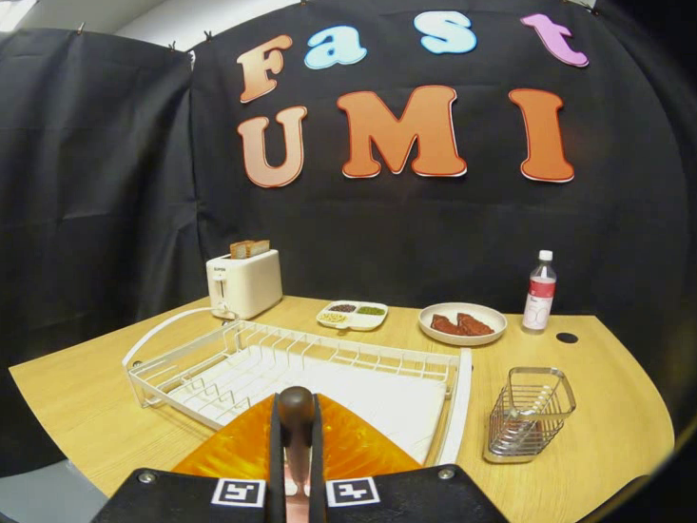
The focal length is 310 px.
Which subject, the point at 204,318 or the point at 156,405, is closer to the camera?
the point at 156,405

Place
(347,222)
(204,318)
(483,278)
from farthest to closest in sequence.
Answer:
(347,222) → (483,278) → (204,318)

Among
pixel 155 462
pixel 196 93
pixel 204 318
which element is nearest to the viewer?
pixel 155 462

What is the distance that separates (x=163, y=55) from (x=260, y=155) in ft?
2.589

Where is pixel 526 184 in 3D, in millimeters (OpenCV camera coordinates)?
(462, -223, 681)

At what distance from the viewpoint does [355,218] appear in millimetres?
893

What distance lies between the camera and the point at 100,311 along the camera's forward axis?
80.1 centimetres

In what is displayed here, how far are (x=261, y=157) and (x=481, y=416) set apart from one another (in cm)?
103.7

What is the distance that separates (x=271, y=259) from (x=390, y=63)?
2.474 feet

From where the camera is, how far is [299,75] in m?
0.872

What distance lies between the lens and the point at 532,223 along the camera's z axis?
69.5 centimetres

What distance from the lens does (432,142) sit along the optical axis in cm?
76.1

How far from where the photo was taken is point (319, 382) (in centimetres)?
42.0

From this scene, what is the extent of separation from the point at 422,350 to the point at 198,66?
148.4 cm

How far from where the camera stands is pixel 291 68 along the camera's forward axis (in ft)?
2.879

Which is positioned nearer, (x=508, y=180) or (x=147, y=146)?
(x=508, y=180)

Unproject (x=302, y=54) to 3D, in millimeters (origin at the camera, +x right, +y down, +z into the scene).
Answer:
(-117, -826, 847)

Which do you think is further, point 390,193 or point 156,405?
point 390,193

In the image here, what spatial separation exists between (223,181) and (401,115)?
27.15 inches

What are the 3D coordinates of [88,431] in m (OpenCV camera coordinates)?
(-0.334, 0.267, 0.244)

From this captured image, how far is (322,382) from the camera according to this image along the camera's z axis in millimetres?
421

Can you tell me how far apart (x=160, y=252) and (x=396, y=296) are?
84.4 cm

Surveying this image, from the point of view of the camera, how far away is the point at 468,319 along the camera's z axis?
63.2cm
